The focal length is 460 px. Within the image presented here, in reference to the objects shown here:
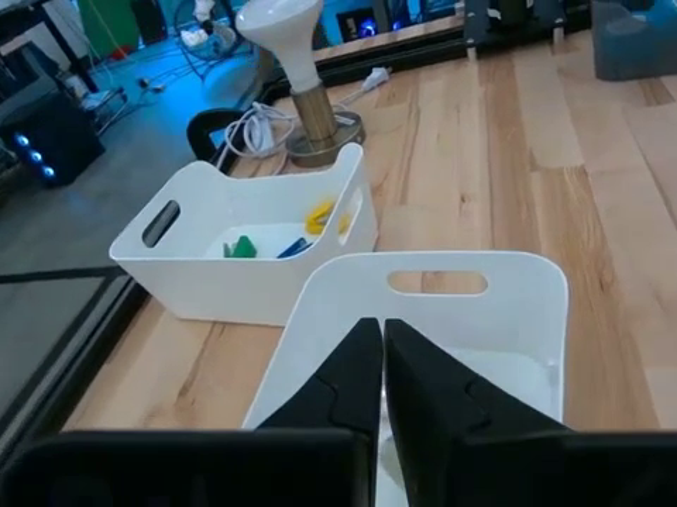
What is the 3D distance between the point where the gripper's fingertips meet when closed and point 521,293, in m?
0.163

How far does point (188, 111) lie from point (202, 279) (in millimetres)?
3438

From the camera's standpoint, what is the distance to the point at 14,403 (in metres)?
1.644

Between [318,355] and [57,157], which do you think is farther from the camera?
[57,157]

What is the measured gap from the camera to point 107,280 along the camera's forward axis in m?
2.075

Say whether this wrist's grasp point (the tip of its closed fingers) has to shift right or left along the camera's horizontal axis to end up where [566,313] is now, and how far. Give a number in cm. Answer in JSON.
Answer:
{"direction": "right", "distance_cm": 9.5}

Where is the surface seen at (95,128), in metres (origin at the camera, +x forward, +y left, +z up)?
(3.625, 1.932, 0.990)

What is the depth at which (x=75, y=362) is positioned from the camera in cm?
37.8

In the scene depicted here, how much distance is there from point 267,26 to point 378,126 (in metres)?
0.182

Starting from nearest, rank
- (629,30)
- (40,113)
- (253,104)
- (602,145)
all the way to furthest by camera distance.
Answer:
1. (602,145)
2. (629,30)
3. (253,104)
4. (40,113)

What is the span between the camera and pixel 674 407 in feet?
0.753

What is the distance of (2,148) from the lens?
316.3 cm

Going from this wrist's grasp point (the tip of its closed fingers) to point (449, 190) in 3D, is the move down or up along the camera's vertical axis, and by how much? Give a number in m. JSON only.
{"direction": "up", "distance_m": 0.078}

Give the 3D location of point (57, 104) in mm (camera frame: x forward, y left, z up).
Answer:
(3139, 1937, 1024)

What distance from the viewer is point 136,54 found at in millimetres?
4818

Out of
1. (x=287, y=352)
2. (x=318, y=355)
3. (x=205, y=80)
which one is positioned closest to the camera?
(x=287, y=352)

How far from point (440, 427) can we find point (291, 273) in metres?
0.236

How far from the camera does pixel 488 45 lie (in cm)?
60.7

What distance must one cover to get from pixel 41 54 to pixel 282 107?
3685mm

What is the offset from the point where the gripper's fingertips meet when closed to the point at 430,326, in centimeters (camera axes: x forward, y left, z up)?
(18.2, -4.8, -2.6)

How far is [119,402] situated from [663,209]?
43.3 cm

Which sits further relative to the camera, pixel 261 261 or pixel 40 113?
pixel 40 113

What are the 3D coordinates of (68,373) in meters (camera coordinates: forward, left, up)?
(0.370, 0.220, -0.098)

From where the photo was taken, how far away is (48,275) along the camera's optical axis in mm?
2282

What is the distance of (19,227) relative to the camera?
2862 millimetres

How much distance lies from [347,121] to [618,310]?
374mm

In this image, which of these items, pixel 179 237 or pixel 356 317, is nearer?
pixel 356 317
